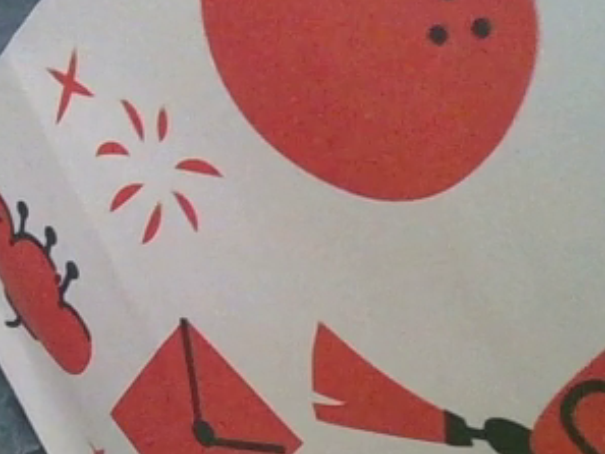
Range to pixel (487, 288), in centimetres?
Roughly 8.1 centimetres.
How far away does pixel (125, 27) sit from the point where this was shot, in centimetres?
About 10.1 centimetres from the camera.
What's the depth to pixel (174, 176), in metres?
Looks like 0.102 metres.
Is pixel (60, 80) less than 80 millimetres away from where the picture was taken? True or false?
false
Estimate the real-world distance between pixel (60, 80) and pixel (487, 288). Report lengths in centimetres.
The distance is about 6.5 centimetres.
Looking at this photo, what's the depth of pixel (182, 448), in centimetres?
Approximately 11.9 centimetres.
